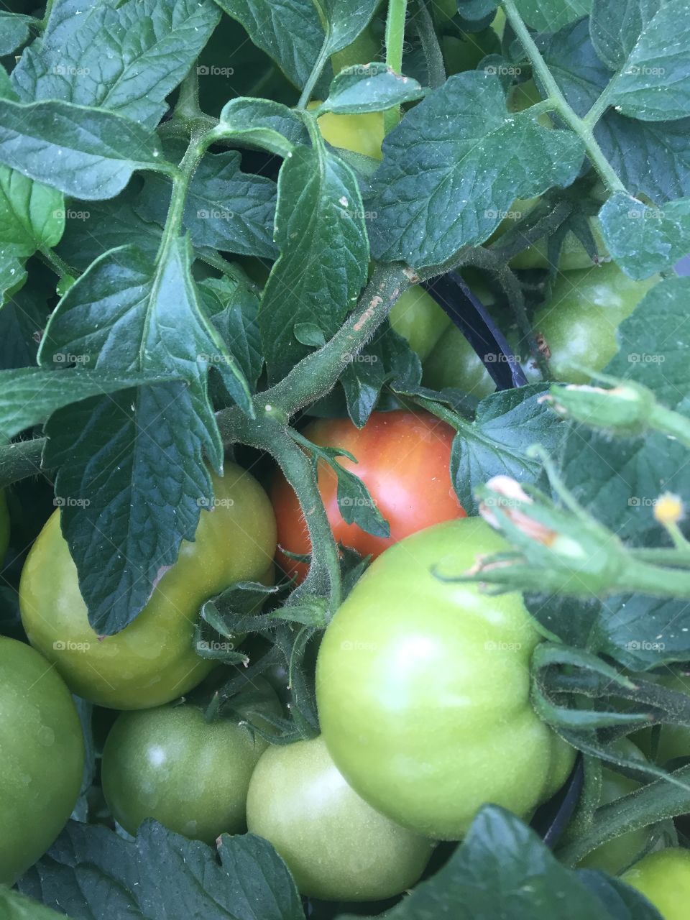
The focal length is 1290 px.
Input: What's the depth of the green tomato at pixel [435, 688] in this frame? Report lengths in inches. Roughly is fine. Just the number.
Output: 11
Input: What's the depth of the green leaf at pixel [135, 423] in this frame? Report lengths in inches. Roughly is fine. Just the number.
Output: 12
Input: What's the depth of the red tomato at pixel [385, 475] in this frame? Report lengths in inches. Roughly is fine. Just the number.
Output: 14
